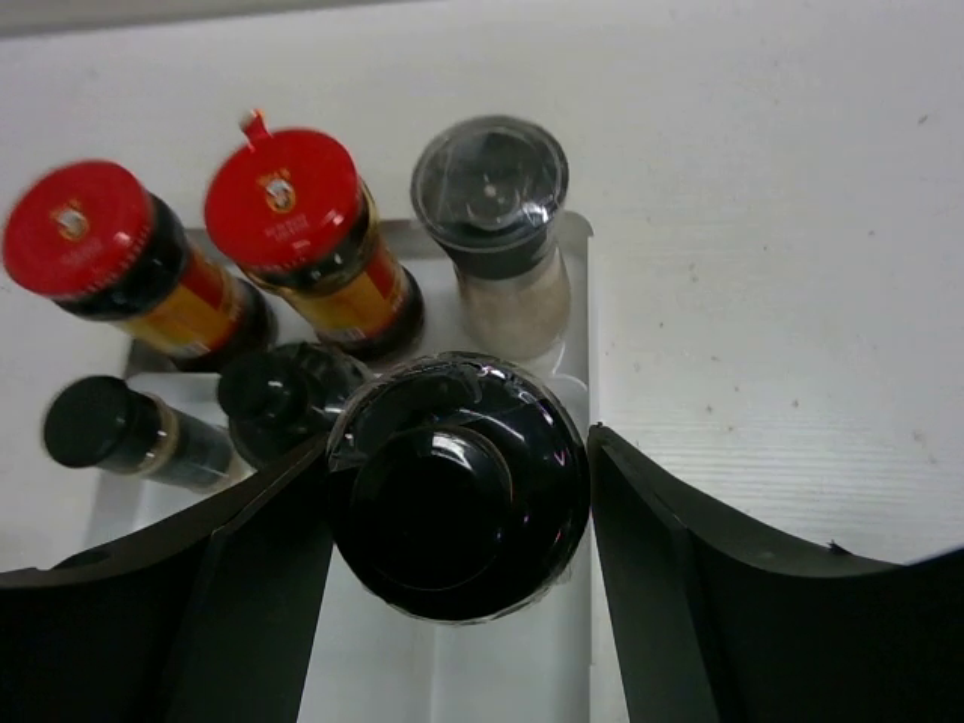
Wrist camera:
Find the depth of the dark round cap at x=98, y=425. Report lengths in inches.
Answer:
Roughly 9.6 inches.
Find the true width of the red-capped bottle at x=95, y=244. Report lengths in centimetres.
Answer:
About 5.7 centimetres, judging by the image.
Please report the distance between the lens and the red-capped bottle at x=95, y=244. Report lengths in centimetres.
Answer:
Maybe 24.3 centimetres.
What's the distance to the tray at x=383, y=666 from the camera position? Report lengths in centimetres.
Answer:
About 29.8 centimetres.
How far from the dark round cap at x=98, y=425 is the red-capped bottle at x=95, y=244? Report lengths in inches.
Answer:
Estimated: 3.0 inches.
